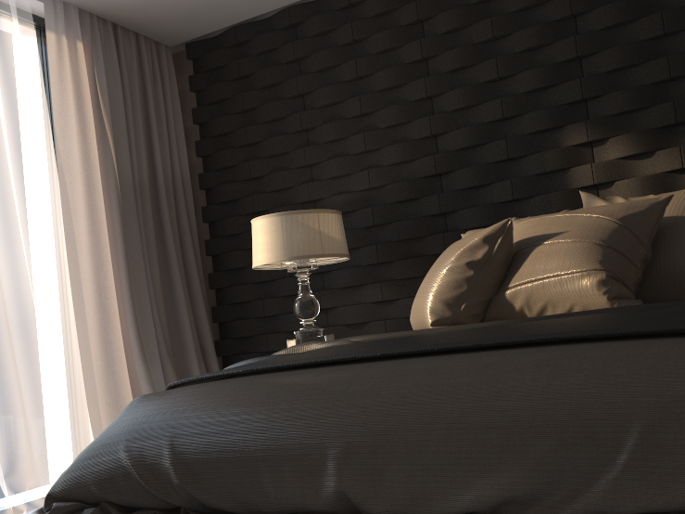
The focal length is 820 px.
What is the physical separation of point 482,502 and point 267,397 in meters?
0.64

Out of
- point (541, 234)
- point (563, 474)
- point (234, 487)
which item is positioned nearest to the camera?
point (563, 474)

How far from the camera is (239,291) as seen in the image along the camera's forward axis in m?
4.81

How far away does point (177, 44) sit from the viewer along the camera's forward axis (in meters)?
5.10

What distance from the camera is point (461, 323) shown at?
2.76m

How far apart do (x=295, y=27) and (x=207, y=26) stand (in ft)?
1.82

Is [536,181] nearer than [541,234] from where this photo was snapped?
No

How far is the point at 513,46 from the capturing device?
386 cm

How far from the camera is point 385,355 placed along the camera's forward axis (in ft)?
6.48

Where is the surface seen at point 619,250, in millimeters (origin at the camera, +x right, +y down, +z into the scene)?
(911, -20, 2603)

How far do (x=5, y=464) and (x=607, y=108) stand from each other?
3.10 meters

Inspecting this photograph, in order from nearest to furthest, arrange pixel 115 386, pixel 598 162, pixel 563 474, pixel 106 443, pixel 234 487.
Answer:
pixel 563 474
pixel 234 487
pixel 106 443
pixel 598 162
pixel 115 386

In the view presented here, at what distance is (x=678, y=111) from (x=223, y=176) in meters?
2.65

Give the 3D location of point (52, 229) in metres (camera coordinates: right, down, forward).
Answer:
(-1.39, -0.13, 4.13)

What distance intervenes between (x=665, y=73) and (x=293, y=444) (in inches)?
99.2

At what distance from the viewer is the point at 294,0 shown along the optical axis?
4.56m

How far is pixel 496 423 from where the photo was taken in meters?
1.54

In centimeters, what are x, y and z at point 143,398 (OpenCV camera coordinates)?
(-54, 39, 231)

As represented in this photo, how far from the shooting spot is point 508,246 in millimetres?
2783

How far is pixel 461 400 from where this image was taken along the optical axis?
1625 mm

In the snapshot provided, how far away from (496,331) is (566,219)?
0.91 meters

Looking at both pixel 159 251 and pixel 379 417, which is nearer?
pixel 379 417

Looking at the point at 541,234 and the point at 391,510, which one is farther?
the point at 541,234
